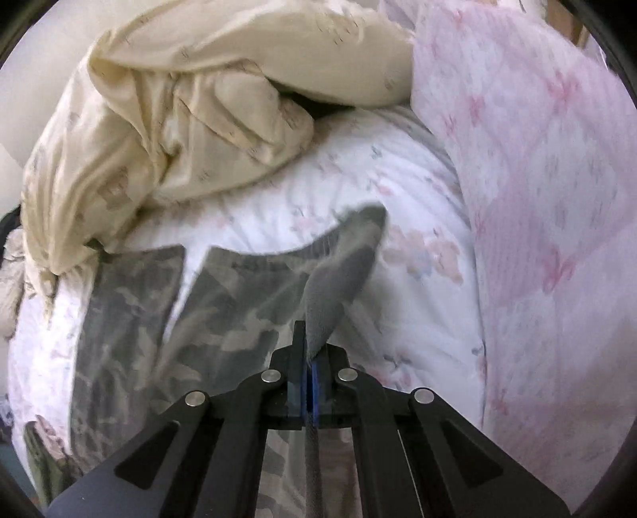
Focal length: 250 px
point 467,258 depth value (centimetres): 18.8
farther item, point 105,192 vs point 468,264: point 105,192
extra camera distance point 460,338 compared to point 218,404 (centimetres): 9.3
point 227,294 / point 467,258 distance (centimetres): 23.1
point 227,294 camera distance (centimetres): 23.7
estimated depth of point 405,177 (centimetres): 25.0
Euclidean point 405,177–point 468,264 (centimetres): 12.3
